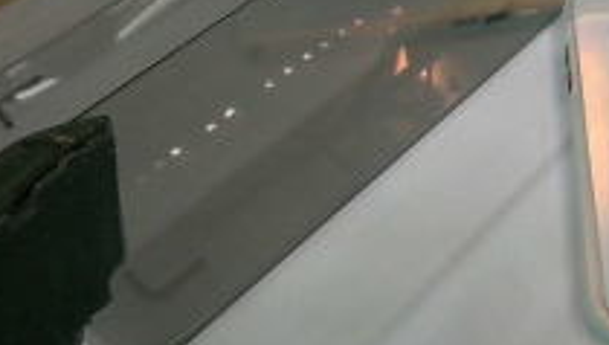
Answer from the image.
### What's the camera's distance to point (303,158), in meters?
~0.182 meters.

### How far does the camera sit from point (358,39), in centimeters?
~16.6 centimeters.

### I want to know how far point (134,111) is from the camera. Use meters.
~0.129 meters.

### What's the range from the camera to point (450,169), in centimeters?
~21.6 centimeters.

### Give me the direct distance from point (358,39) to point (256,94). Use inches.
~1.3 inches.

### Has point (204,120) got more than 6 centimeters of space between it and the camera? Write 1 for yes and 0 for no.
1

